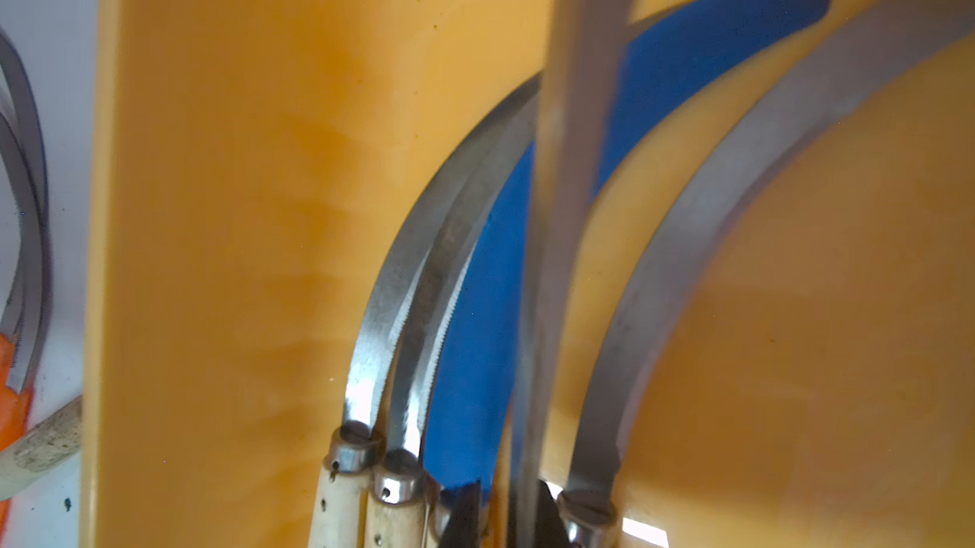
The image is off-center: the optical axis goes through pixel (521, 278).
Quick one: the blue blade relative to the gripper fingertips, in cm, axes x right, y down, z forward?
(5.7, -11.0, 0.2)
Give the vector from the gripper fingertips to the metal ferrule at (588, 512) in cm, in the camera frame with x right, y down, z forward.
(2.1, 0.9, 1.3)
